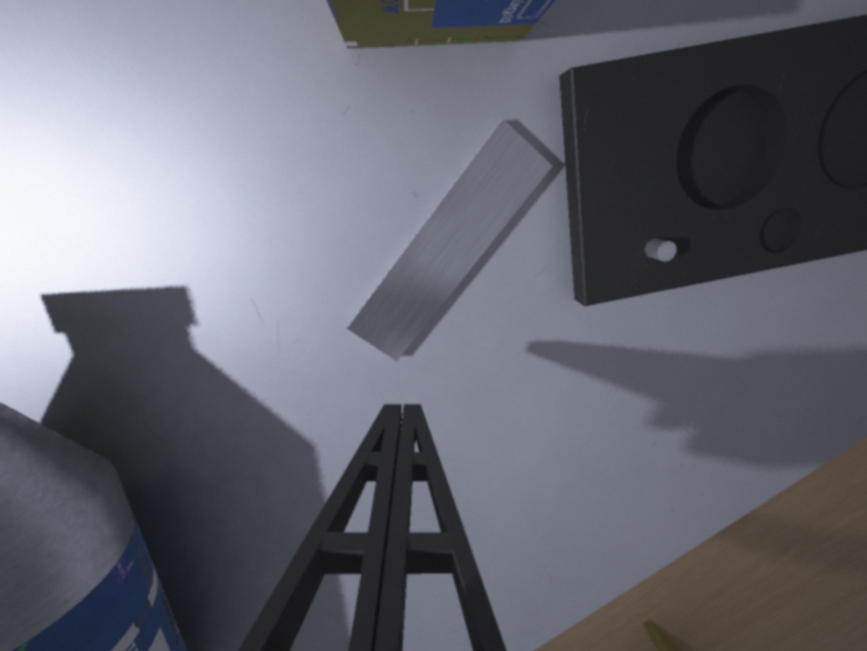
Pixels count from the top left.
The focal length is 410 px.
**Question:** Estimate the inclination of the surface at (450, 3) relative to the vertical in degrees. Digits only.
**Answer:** 0

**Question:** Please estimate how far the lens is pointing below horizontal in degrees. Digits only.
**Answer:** 70

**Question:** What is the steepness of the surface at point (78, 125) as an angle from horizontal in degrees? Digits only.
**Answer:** 0

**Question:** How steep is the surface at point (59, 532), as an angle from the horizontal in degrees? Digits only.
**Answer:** 77

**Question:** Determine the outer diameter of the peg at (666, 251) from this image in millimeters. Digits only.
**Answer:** 6

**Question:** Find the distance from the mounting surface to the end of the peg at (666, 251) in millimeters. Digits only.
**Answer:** 7

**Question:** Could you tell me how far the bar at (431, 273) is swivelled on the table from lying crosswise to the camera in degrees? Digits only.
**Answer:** 52

